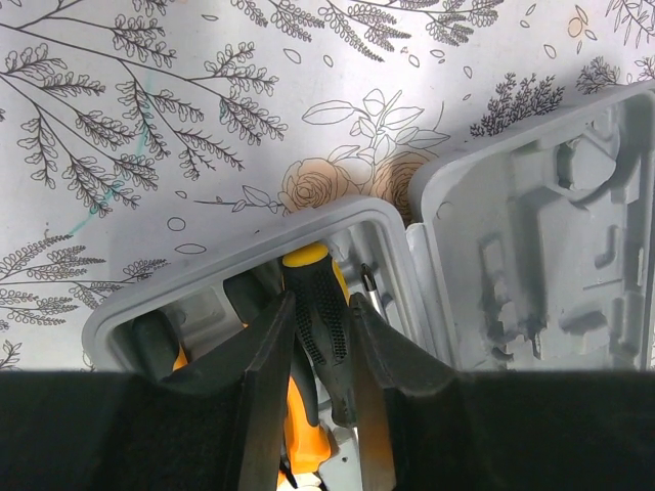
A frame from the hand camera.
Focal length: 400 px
**Find the real distance, not the image one, between the point at (411, 407) and the point at (24, 127). No need to be exact. Tell me briefly.**
About 0.15 metres apart.

**Depth reading at the point at (24, 127)? No need to be exact. Answer in a sentence.**
The depth is 0.13 metres.

**Which of the point at (561, 292) and the point at (411, 407) is at the greater distance from the camera? Answer in a sentence.**
The point at (561, 292) is more distant.

